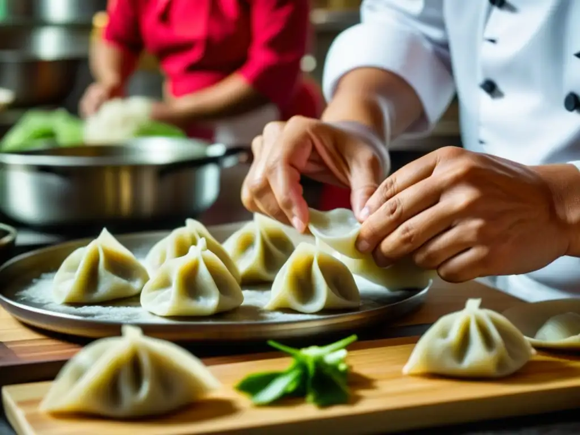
What depth would a depth sensor at the camera report for the green leaf garnish? Tell me briefly. Estimated at 64.6 cm.
